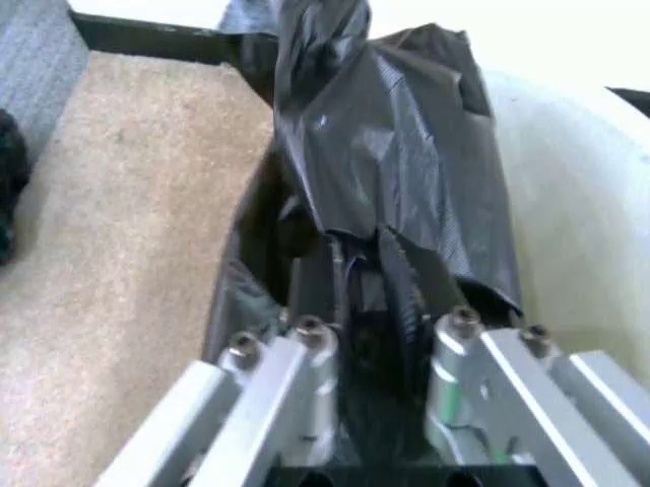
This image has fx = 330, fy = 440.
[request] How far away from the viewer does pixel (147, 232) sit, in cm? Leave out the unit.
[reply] 48.9
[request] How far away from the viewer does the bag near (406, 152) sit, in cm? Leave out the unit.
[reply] 15.1
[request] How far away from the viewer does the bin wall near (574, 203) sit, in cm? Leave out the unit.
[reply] 21.9
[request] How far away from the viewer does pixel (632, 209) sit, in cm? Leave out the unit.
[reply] 19.3
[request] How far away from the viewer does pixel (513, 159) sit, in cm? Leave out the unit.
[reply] 23.3
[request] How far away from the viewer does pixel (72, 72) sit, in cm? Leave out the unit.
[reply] 60.0
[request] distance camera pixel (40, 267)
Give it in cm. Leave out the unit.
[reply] 47.5
